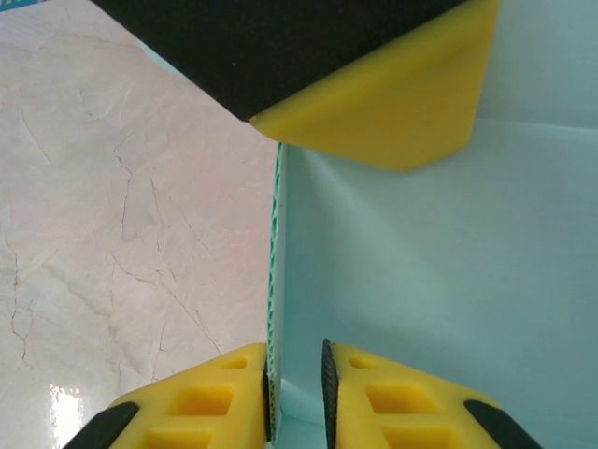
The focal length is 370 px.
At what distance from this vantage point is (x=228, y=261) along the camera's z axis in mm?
227

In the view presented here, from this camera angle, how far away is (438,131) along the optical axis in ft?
0.203

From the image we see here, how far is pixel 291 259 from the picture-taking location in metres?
0.096

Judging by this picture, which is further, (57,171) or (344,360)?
(57,171)

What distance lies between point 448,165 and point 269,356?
0.178 ft

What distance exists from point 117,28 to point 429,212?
46.1 centimetres

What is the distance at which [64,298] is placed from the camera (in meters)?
0.218

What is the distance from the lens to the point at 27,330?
0.682 ft

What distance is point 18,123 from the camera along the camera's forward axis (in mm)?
321

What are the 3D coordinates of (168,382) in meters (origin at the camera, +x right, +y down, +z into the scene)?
(-0.024, 0.030, 0.070)

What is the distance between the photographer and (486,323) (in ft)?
0.329

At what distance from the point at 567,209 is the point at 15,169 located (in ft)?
1.150

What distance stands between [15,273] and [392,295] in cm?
24.2

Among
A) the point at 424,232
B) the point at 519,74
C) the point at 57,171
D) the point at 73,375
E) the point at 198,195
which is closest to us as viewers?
the point at 519,74

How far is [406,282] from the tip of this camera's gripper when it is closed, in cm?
3.5

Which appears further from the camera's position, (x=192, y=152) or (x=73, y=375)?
(x=192, y=152)

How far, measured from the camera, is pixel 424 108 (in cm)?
5.4

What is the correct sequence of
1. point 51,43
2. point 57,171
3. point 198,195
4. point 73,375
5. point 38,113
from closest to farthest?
point 73,375 < point 198,195 < point 57,171 < point 38,113 < point 51,43

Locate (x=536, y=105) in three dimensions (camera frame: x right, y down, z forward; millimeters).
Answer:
(44, -22, 66)

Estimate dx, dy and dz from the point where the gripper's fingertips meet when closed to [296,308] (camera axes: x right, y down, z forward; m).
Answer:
(-0.001, -0.011, 0.015)

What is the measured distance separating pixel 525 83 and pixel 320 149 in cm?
3.9

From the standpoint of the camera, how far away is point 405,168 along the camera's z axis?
77 mm

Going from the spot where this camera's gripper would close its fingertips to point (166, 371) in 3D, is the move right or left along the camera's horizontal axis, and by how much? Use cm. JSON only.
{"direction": "left", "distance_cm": 6.8}

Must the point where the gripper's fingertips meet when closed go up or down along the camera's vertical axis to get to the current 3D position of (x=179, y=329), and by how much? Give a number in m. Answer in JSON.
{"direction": "down", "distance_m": 0.023}

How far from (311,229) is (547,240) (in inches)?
2.08

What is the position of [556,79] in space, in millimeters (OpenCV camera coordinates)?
(46, -26, 64)
